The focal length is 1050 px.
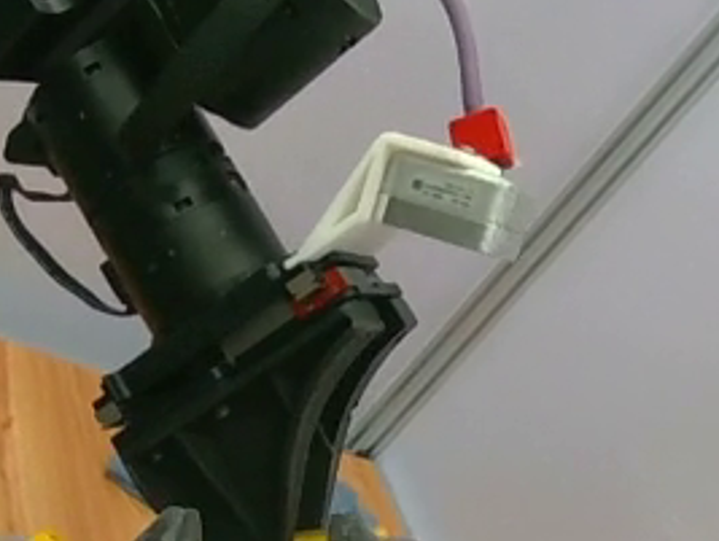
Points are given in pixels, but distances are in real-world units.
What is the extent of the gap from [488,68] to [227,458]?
700 mm

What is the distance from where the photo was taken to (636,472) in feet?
3.062

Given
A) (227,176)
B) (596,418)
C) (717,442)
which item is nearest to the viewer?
(227,176)

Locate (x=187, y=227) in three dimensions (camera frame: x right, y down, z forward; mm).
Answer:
(-58, -14, 354)

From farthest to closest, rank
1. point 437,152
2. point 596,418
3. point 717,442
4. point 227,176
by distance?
point 596,418, point 717,442, point 227,176, point 437,152

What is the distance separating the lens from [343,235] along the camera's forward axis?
1.072ft

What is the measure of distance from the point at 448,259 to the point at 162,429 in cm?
77.8

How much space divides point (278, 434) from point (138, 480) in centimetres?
5.4

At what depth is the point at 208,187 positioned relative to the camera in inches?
14.24

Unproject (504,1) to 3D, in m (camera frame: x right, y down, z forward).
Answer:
(0.125, -0.231, 0.949)

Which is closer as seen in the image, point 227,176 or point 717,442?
point 227,176

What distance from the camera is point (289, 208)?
1001 mm

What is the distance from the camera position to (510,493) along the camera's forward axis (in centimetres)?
103.3

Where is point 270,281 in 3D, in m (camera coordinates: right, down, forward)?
(-0.028, 0.004, 0.331)

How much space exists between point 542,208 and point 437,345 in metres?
0.186

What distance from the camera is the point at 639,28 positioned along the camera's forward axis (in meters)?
1.012

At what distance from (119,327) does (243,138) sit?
0.221 metres

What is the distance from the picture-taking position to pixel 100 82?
0.359m

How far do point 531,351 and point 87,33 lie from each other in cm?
78.6

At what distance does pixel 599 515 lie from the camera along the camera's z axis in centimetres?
94.5

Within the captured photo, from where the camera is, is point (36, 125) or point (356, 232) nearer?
point (356, 232)

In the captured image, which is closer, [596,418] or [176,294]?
[176,294]

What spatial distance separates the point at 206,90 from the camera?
0.342 m
